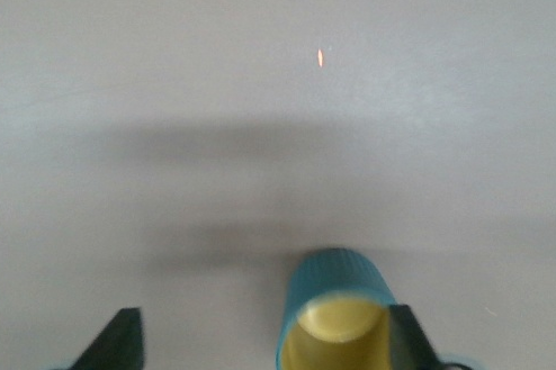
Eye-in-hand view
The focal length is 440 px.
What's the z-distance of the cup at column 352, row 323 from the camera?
33.2 centimeters
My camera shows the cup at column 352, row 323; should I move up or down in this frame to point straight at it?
Down
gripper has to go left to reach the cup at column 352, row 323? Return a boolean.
False
